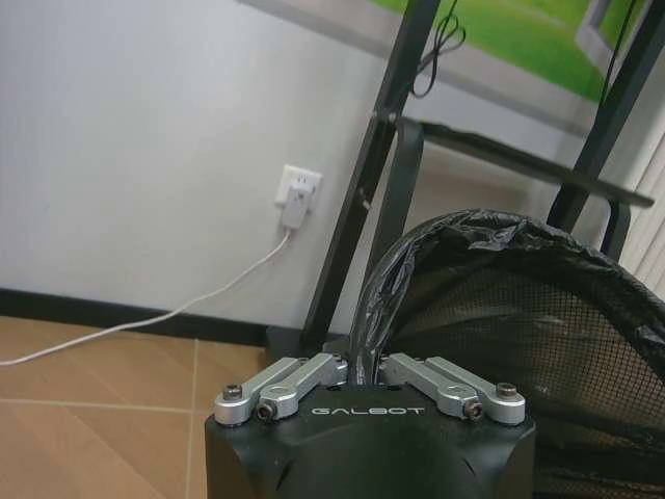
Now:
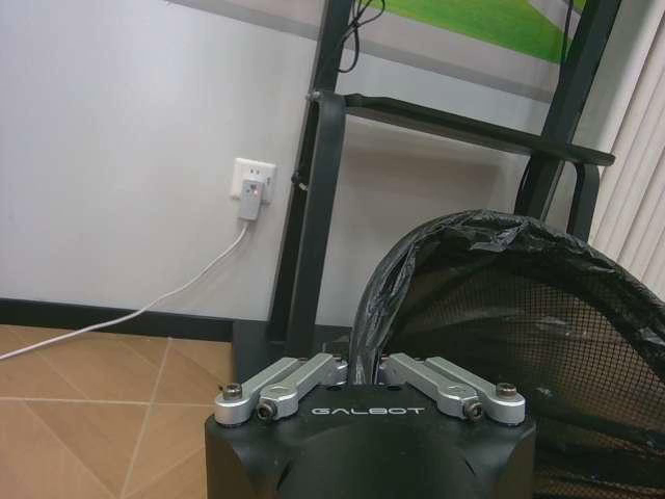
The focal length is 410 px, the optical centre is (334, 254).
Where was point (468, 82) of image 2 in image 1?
[510, 111]
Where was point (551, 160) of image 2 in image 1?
[581, 193]
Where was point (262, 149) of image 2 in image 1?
[311, 158]
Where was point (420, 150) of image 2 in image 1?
[459, 172]
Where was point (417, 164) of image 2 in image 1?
[454, 185]
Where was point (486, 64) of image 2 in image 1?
[529, 96]
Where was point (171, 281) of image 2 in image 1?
[205, 283]
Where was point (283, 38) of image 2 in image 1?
[346, 51]
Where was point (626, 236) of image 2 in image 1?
[636, 268]
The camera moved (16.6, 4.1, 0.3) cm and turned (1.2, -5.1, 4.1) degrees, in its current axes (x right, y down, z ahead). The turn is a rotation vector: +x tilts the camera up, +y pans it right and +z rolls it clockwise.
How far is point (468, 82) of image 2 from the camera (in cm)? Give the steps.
In image 1: (510, 111)
Lens distortion: small
Corrected for the turn = (510, 111) rotated by (-1.2, 5.1, -4.1) degrees = (542, 101)
Shift in x = 542 − 468 = 74 px
Pixels from centre = 542 − 334 = 208 px
Depth = (focal length × move right − pixels from centre × move ahead) / shift = (410 × 16.6 − 208 × 0.3) / 74 = (6806 − 62.4) / 74 = 6743.6 / 74 = 91.1 cm
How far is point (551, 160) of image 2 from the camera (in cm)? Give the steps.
In image 1: (581, 193)
Lens distortion: small
Corrected for the turn = (581, 193) rotated by (-1.2, 5.1, -4.1) degrees = (628, 179)
Shift in x = 628 − 551 = 77 px
Pixels from centre = 628 − 334 = 294 px
Depth = (focal length × move right − pixels from centre × move ahead) / shift = (410 × 16.6 − 294 × 0.3) / 77 = (6806 − 88.2) / 77 = 6717.8 / 77 = 87.2 cm
